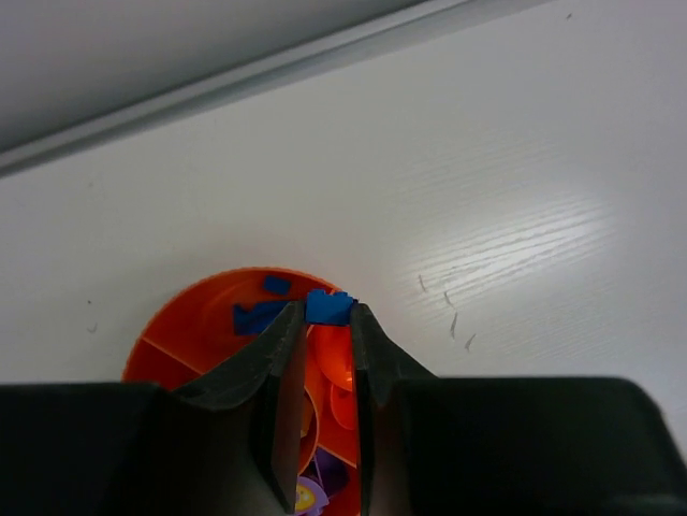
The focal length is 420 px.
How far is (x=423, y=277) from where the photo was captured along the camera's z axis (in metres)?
0.31

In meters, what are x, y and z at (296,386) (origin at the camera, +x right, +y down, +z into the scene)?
(-0.012, 0.031, 0.103)

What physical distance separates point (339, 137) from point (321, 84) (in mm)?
43

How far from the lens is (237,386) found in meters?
0.07

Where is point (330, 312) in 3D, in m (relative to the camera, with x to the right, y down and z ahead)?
(-0.006, 0.018, 0.138)

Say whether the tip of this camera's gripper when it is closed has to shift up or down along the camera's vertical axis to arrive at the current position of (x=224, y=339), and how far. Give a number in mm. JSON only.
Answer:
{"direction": "down", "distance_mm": 31}

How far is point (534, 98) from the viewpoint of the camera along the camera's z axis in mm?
321

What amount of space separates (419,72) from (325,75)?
72 millimetres

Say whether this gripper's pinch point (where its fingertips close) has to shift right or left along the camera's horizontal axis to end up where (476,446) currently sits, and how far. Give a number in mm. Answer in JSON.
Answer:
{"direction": "right", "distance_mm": 16}

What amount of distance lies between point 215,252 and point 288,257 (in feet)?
0.18

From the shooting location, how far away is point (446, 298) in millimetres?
312

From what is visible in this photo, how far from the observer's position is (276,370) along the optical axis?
0.278 ft

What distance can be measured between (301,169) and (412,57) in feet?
0.40

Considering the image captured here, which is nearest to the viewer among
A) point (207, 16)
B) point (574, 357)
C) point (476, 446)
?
point (476, 446)

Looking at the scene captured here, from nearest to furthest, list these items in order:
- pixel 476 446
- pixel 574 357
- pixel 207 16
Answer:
pixel 476 446 < pixel 207 16 < pixel 574 357

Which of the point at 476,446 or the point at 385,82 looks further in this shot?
the point at 385,82

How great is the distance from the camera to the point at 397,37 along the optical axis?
32.7 cm

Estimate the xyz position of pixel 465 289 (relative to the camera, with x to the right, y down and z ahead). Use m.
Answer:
(0.087, 0.023, 0.312)

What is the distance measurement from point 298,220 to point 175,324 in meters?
0.12

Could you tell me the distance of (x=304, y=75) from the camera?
0.32 metres

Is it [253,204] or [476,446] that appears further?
[253,204]

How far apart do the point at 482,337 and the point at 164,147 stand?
27.6cm

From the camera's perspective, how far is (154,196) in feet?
1.02

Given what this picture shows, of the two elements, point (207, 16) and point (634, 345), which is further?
point (634, 345)

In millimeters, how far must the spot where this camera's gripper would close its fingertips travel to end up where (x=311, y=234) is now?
168

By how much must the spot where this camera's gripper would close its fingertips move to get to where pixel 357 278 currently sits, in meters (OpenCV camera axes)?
(0.014, -0.003, 0.162)

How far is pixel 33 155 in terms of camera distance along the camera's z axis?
320 mm
